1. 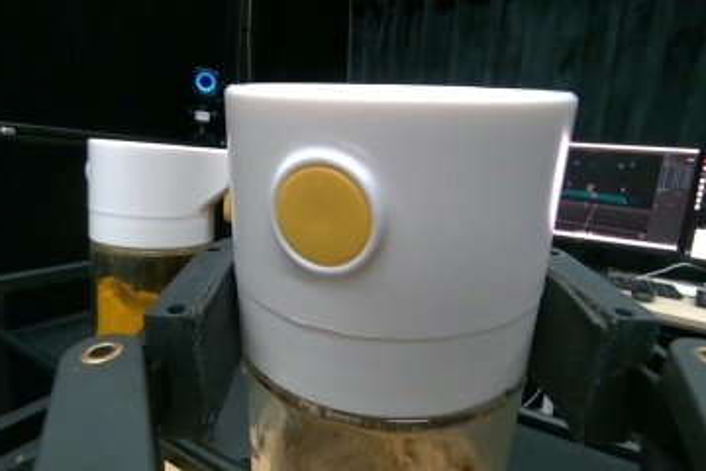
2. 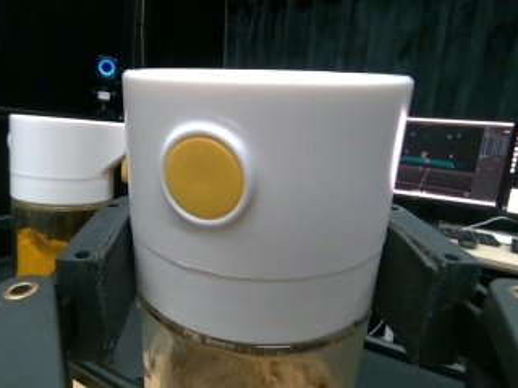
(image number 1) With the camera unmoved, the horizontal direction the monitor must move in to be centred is left.
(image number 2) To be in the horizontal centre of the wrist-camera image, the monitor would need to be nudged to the left.
